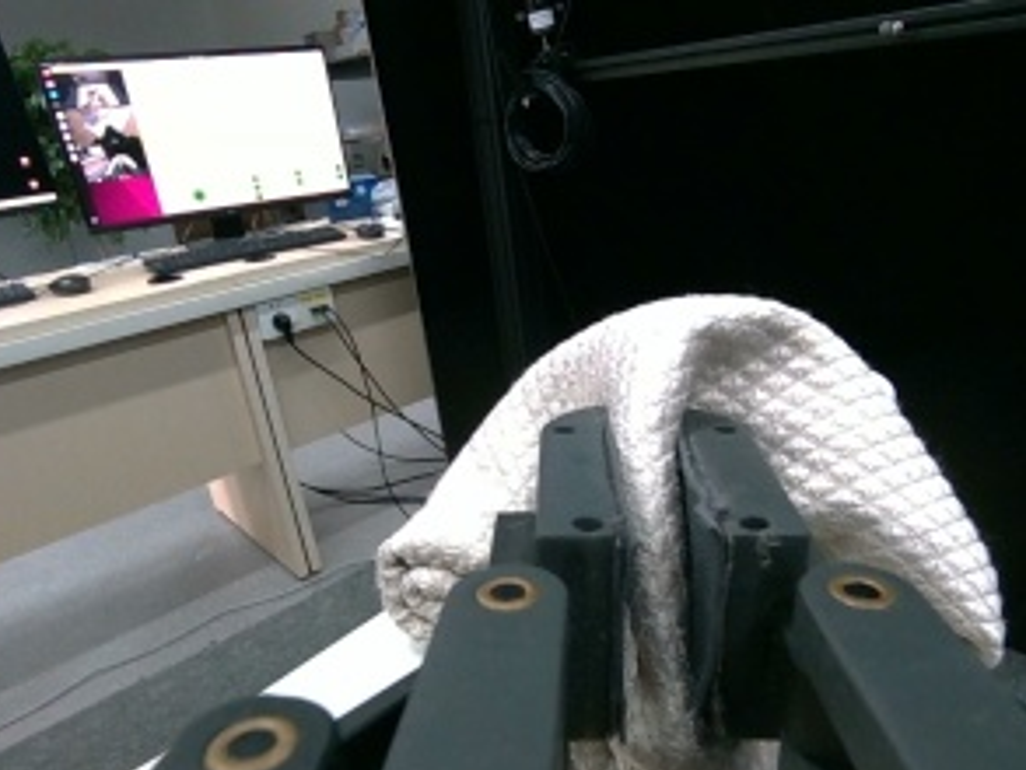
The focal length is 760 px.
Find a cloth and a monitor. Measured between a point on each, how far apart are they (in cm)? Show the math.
Cloth: pixel (730, 355), depth ≈ 11.0 cm
Monitor: pixel (197, 131), depth ≈ 172.6 cm
Gap in the image plane ≈ 110.3 cm
Depth gap = 172.6 - 11.0 = 161.6 cm
Distance = √(gap in the image plane² + depth gap²) = √(110.3² + 161.6²) = 195.7 cm
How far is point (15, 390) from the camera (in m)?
1.33
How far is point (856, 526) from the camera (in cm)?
9.8
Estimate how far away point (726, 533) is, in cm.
7.6
